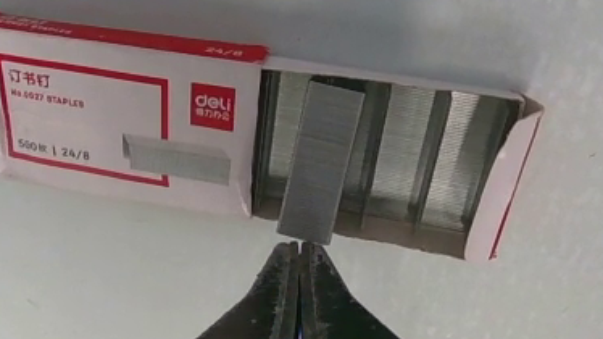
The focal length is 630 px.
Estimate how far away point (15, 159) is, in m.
0.156
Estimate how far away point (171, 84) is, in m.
0.139
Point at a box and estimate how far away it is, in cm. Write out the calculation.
Pixel: (153, 118)
Opposite edges: (229, 216), (259, 45)
Span in the image = sqrt((259 - 229)^2 + (216 - 45)^2) = 174 px
Physical span ≈ 4.1 cm
Depth = focal length * physical span / span in the image = 630 * 4.1 / 174 = 14.8 cm
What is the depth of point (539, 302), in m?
0.161
